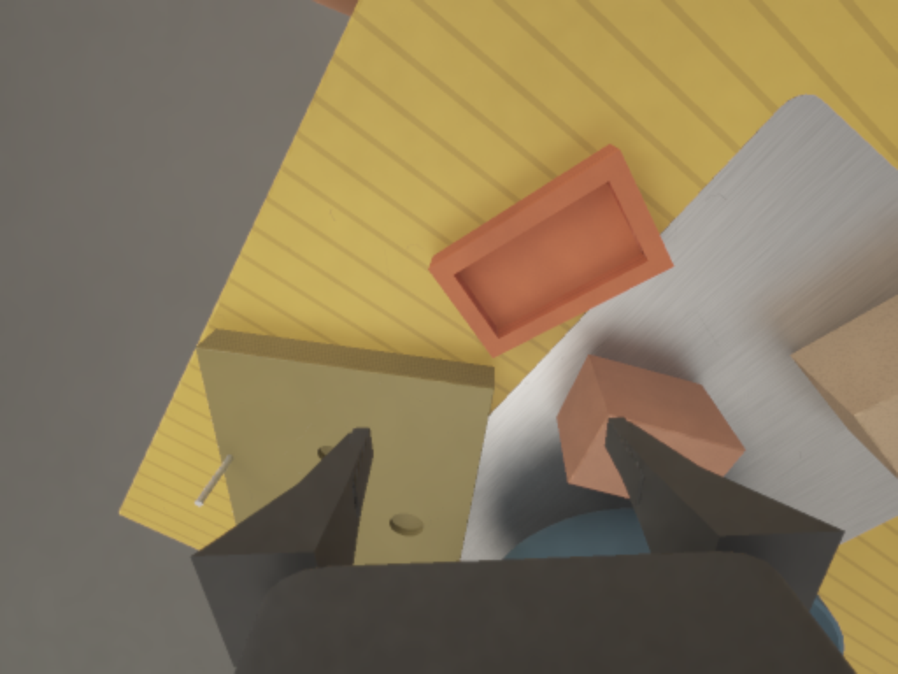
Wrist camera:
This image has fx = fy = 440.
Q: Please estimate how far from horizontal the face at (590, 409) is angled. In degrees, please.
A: Approx. 90°.
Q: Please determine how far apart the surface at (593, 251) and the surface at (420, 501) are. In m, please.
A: Approx. 0.19 m.
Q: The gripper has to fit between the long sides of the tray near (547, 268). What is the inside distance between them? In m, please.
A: Approx. 0.04 m.
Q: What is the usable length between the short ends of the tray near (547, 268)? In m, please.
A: Approx. 0.08 m.
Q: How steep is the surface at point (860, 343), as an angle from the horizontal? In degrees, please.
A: Approx. 90°.
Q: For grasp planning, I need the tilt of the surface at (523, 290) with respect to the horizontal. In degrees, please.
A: Approx. 0°.
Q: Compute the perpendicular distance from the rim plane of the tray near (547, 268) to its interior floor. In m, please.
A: Approx. 0.01 m.
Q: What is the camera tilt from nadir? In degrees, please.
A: Approx. 31°.
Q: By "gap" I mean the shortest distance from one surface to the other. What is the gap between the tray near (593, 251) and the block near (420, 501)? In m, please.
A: Approx. 0.02 m.
